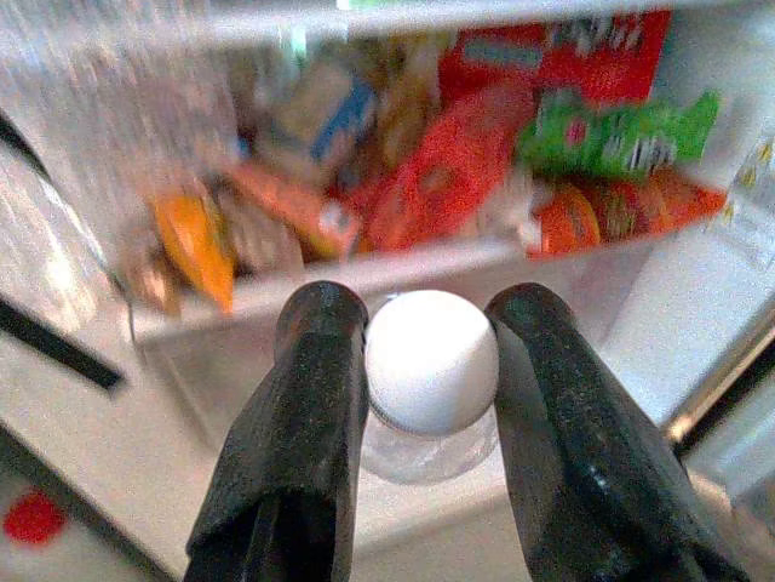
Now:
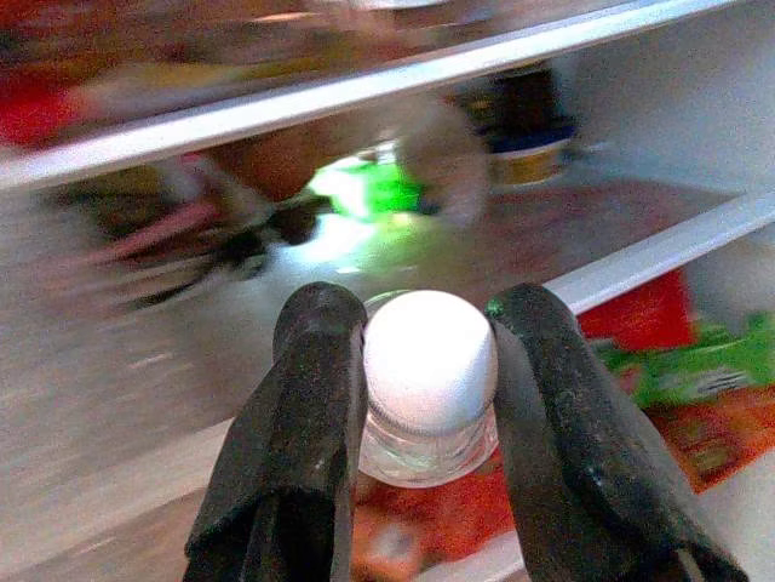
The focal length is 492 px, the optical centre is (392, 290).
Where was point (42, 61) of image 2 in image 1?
out of view
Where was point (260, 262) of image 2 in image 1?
out of view
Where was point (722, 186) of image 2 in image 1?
out of view
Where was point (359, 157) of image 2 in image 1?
out of view
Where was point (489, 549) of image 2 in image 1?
[416, 247]
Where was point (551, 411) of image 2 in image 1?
on the gripper
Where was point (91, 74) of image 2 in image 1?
out of view
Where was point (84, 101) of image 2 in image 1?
out of view
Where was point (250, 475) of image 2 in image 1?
on the gripper
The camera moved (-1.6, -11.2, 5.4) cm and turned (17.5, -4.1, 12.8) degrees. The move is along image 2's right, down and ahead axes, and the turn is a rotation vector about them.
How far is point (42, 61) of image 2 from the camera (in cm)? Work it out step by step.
In image 1: out of view, so can't triangulate
Depth ≈ 13.8 cm
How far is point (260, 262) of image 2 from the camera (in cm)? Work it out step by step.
In image 1: out of view, so can't triangulate
Depth ≈ 44.3 cm
